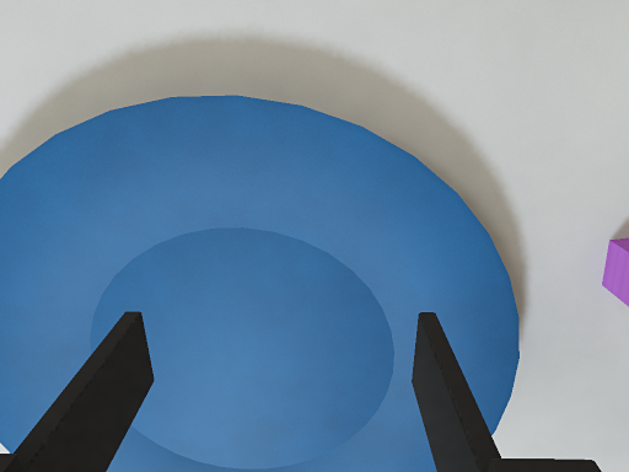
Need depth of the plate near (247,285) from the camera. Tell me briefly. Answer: I'd estimate 7.3 in.
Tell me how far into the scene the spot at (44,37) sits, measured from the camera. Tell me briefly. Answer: 5.8 in from the camera.
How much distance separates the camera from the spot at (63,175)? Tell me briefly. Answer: 6.1 in, roughly.
